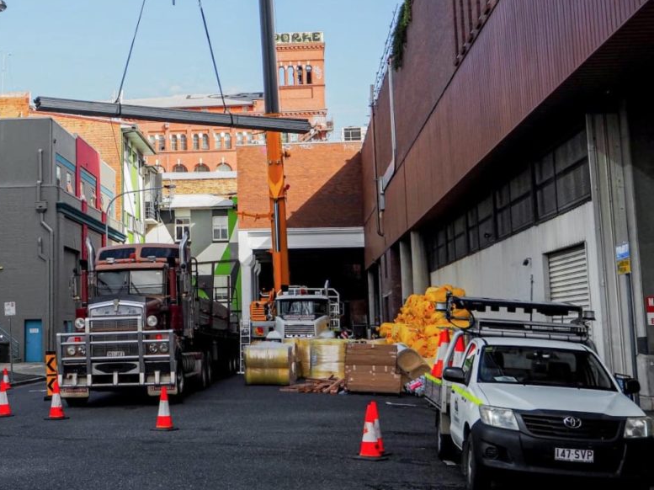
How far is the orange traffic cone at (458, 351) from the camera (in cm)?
1325.8
